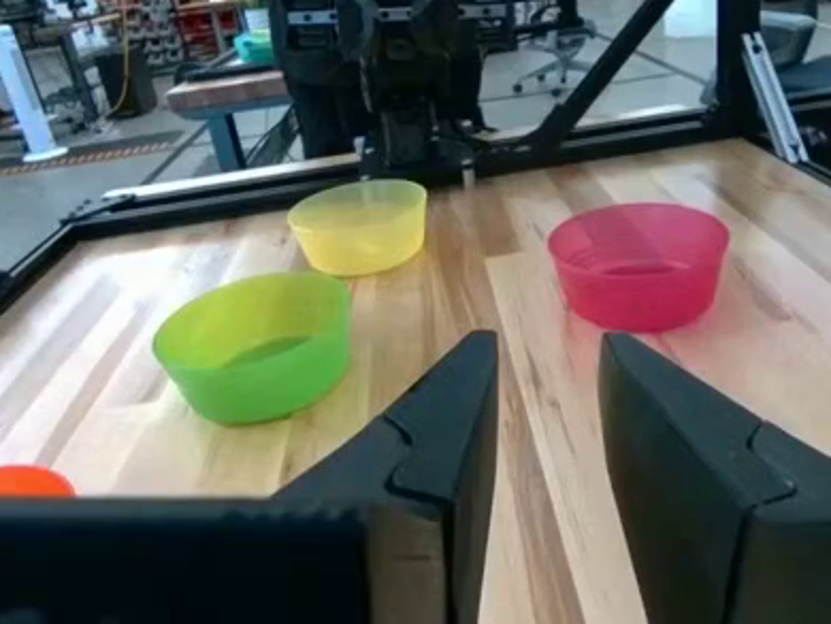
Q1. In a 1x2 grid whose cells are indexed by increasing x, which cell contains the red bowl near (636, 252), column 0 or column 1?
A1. column 1

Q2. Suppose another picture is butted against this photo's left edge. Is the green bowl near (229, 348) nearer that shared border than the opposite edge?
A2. yes

